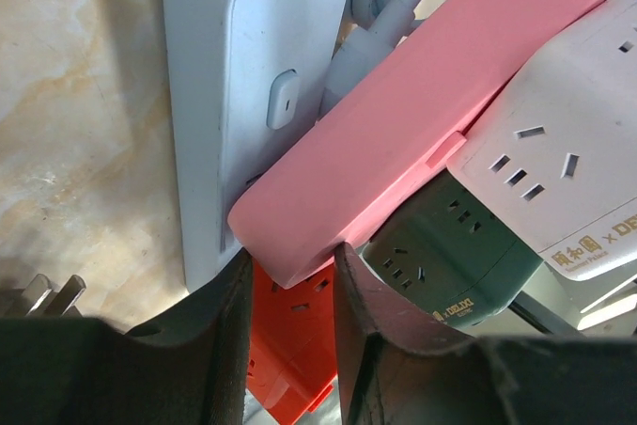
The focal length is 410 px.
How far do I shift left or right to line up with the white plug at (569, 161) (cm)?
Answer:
7.3 cm to the right
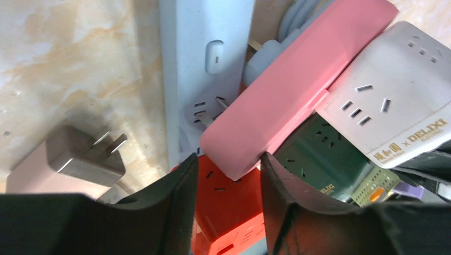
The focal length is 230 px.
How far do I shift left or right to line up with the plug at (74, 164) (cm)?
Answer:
8.0 cm to the left
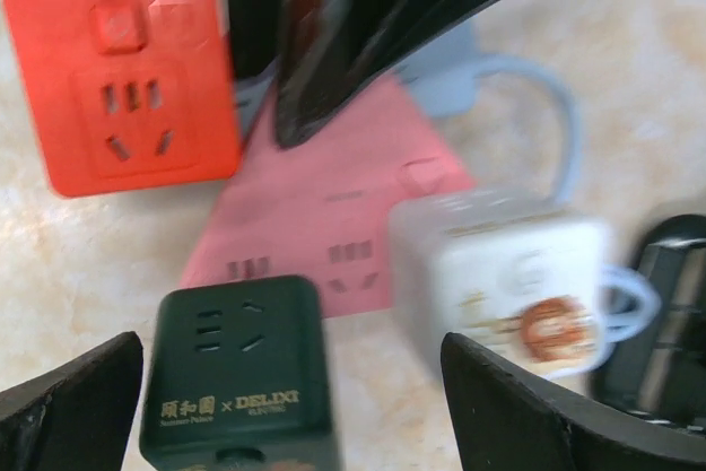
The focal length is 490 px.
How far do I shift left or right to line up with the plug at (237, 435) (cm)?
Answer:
1.5 cm to the left
